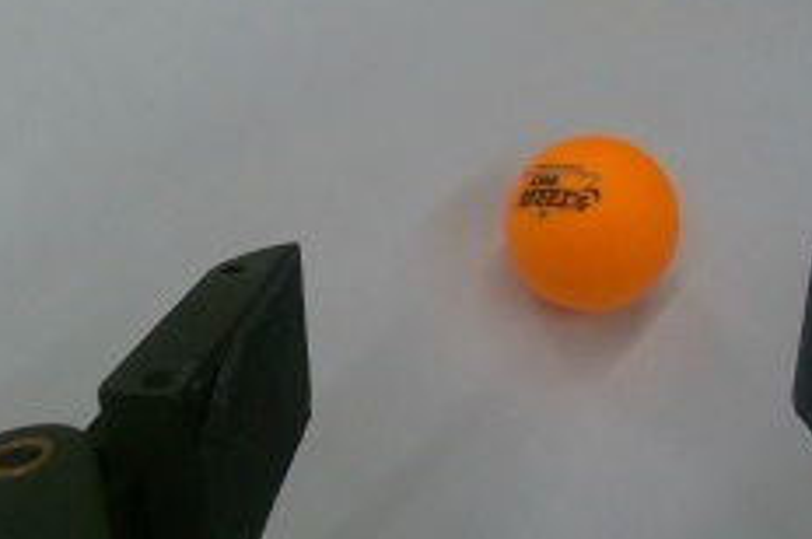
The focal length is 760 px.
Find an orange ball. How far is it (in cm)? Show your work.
Position in the image: (593, 201)
Endpoints: (505, 224), (677, 224)
Apparent size = 677 − 505 = 172 px
Real size ≈ 3.7 cm
Distance from the camera = focal length × real size ÷ apparent size = 760 × 3.7 ÷ 172 = 16.3 cm
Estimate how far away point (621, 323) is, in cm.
18.8
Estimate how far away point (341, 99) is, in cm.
21.2
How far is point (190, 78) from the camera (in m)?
0.209
